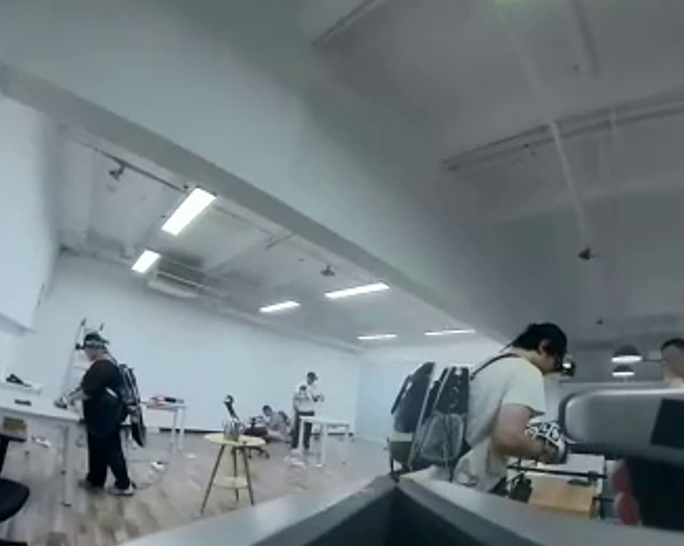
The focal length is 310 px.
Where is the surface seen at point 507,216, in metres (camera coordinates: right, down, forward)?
(1.832, -0.685, 3.279)

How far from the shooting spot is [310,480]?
3981 millimetres

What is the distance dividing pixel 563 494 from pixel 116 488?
13.188 ft

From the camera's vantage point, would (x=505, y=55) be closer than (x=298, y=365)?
Yes

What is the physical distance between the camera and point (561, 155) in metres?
1.98

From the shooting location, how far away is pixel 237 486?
9.010 feet

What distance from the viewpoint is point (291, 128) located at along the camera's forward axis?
68.73 inches

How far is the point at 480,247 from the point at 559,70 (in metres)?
1.94

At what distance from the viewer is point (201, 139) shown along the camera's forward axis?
137.3cm

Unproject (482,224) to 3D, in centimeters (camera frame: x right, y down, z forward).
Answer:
(158.5, -58.9, 342.1)

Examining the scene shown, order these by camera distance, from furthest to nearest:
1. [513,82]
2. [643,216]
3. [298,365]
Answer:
[298,365]
[643,216]
[513,82]

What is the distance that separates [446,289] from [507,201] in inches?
57.96

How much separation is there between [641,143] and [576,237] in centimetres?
160.9

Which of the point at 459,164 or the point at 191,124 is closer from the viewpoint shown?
the point at 191,124

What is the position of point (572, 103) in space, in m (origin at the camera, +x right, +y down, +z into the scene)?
(1.748, -1.426, 2.019)

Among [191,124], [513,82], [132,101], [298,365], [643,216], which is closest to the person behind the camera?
[132,101]

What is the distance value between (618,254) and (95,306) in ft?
28.34

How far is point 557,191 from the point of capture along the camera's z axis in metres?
2.93

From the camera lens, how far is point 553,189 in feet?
9.71

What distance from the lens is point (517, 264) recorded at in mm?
4272

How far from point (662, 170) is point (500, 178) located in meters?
1.67

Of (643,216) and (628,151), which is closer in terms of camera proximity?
(628,151)

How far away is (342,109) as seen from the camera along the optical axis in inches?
80.86
